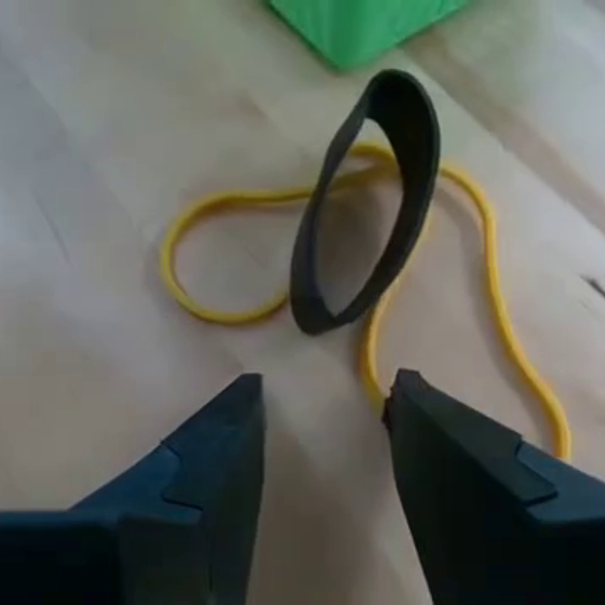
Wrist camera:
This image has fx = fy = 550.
1. How distant is the green basket at pixel (350, 27) from the gripper fingertips (metres)?
0.087
